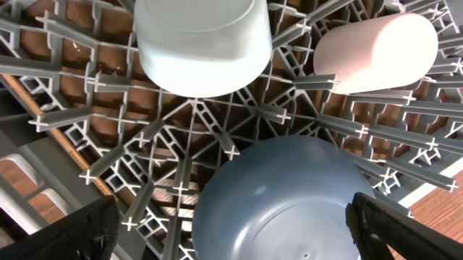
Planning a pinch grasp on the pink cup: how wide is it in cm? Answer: 6.2
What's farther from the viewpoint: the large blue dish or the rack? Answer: rack
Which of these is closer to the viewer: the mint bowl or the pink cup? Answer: mint bowl
